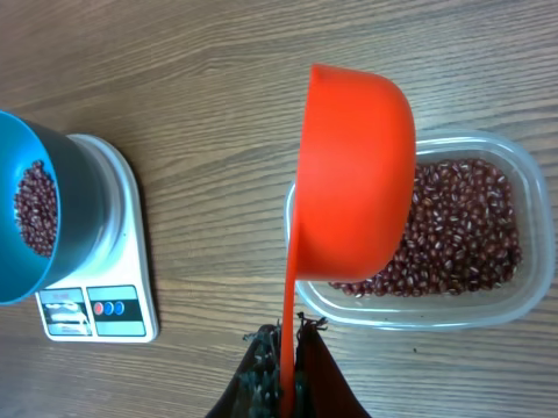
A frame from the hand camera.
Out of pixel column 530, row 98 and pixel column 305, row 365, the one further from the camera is pixel column 530, row 98.
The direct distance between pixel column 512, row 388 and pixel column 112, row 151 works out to 0.41 metres.
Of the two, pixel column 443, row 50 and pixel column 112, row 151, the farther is pixel column 112, row 151.
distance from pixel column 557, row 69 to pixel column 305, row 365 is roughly 0.29 metres
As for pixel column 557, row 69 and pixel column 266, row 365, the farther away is pixel column 557, row 69.
